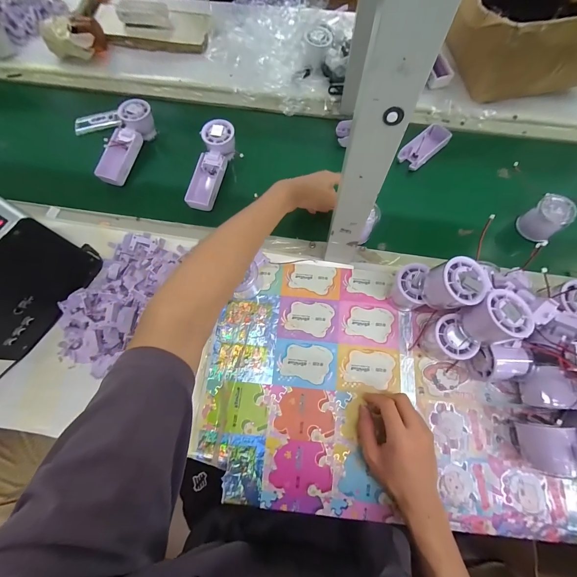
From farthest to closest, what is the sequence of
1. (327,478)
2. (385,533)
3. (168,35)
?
1. (168,35)
2. (385,533)
3. (327,478)

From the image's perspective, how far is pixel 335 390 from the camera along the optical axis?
397 mm

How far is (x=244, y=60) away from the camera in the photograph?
575 mm

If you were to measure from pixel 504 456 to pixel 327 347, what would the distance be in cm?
26.7

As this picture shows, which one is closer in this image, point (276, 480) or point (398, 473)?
point (398, 473)

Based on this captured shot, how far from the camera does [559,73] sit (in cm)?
53.7

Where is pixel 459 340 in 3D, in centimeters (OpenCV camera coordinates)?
(22.2, 6.7, 36.5)

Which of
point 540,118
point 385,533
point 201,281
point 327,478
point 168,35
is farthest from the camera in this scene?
point 168,35

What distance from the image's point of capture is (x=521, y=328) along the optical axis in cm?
32.4

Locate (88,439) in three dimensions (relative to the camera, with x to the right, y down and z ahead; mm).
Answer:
(-119, 90, 167)

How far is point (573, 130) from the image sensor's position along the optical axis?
1.938ft

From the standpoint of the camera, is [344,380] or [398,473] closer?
[398,473]

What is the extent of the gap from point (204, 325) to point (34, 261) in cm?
27.2

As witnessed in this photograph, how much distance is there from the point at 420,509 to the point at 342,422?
0.119 meters

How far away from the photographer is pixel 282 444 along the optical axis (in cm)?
37.6

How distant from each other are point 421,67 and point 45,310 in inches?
20.28

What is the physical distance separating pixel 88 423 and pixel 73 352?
0.956 ft

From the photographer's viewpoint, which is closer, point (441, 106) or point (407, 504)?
point (407, 504)

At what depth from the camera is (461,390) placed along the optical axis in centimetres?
39.6

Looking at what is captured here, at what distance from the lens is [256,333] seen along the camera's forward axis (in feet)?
1.385

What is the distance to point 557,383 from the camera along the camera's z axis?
0.350 meters

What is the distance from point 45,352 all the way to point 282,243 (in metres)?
0.397

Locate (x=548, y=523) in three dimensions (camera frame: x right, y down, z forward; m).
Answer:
(0.323, 0.293, 0.350)
